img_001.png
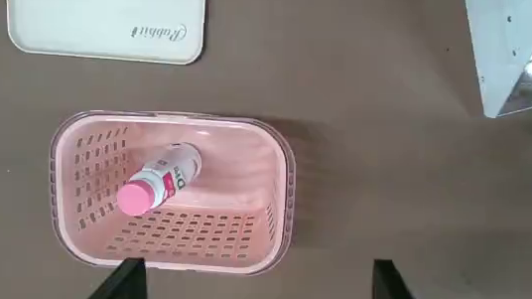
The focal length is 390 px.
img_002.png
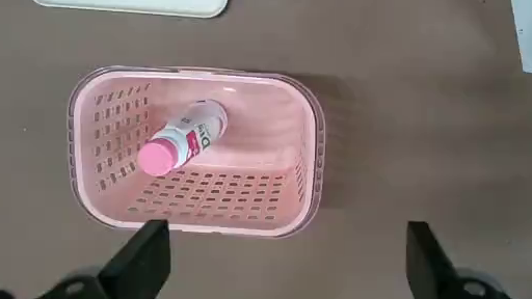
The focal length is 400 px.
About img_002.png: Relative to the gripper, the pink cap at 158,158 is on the left.
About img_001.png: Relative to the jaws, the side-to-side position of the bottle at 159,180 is 0.15 m left.
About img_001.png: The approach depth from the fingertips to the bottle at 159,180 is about 0.31 m.
